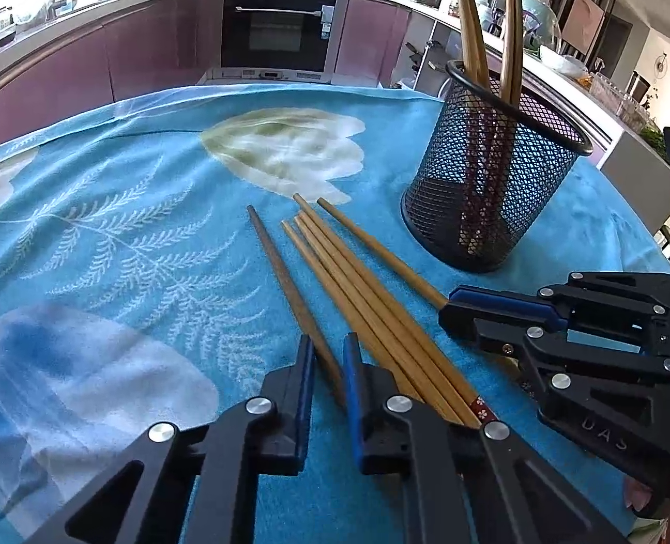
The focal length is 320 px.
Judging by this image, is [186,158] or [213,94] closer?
[186,158]

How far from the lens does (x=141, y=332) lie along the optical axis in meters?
0.121

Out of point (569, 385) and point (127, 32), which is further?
point (127, 32)

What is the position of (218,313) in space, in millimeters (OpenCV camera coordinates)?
(-52, 19, 135)

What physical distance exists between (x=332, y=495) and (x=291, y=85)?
316mm

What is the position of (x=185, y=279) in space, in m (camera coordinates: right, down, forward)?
(-0.072, 0.004, 0.141)

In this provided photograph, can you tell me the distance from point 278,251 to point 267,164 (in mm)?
77

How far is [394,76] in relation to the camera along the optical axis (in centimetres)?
184.7

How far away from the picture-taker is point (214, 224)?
6.47 inches

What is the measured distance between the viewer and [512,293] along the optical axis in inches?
5.36

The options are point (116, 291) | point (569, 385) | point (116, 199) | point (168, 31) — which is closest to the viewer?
point (569, 385)

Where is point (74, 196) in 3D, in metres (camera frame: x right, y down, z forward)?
(-0.170, -0.048, 0.152)

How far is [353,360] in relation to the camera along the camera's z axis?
0.349ft

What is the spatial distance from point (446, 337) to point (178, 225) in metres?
0.154

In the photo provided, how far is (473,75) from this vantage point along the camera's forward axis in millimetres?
141

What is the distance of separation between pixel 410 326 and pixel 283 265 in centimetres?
6.9

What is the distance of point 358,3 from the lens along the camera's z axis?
1578 mm

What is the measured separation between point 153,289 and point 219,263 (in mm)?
36

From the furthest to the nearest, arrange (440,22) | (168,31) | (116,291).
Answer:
(440,22) → (168,31) → (116,291)

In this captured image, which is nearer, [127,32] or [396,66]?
[127,32]

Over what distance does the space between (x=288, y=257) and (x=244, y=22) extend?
90.99 inches

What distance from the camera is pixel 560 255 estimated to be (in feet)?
0.687

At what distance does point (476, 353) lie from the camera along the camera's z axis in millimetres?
146
